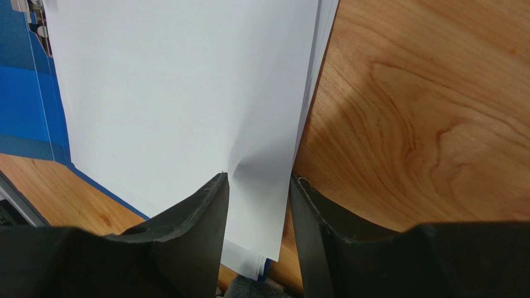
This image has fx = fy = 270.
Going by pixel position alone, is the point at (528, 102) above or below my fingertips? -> Above.
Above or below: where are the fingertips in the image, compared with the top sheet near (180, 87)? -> Below.
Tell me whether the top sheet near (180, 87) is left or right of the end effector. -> Left.
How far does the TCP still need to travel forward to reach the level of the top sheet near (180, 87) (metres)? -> 0.05 m.
